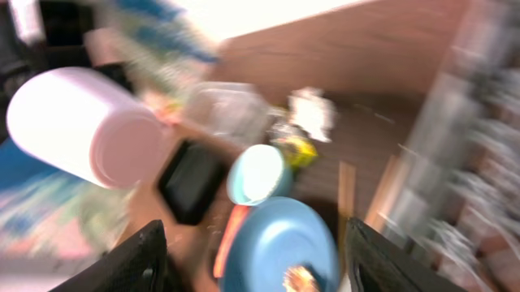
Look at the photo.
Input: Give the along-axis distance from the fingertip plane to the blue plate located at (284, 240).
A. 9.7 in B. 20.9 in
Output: A
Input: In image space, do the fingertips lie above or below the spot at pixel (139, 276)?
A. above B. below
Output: A
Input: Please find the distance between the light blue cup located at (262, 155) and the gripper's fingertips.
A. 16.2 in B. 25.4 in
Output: A
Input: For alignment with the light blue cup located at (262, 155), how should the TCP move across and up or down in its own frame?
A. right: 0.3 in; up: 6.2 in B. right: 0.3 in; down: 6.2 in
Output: B
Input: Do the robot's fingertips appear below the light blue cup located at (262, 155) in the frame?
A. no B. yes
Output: B
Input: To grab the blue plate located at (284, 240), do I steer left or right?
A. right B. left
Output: A
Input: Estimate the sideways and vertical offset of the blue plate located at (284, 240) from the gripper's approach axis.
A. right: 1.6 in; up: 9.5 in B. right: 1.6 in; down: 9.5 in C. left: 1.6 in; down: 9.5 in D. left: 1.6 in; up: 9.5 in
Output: B
